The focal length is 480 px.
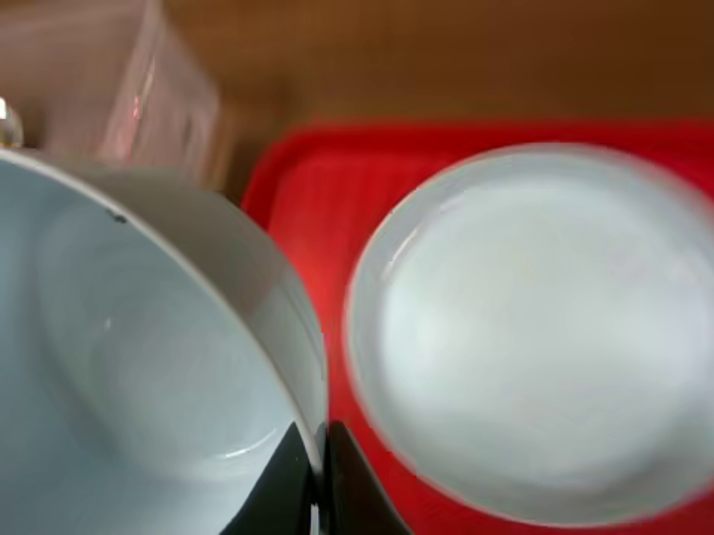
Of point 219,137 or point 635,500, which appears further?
point 219,137

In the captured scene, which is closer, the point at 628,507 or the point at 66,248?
the point at 66,248

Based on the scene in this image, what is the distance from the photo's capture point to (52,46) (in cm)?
35.2

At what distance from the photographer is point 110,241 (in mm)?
118

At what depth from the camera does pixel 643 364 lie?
24.1 cm

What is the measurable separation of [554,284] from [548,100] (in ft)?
0.387

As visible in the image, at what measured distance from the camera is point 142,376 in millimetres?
132

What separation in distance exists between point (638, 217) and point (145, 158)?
28.0 centimetres

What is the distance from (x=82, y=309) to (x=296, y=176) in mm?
223

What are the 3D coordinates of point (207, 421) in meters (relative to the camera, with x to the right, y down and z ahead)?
(-0.042, 0.043, 0.131)

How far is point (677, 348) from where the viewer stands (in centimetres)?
23.8

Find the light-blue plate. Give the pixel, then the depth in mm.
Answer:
[560, 327], 256 mm

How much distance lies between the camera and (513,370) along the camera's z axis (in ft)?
0.842

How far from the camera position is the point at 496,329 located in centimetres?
26.5

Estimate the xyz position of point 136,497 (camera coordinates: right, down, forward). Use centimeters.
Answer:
(-6.4, 6.6, 13.3)

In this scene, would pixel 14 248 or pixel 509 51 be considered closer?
pixel 14 248

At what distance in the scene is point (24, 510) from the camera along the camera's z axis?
12.1cm

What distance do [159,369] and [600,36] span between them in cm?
31.7
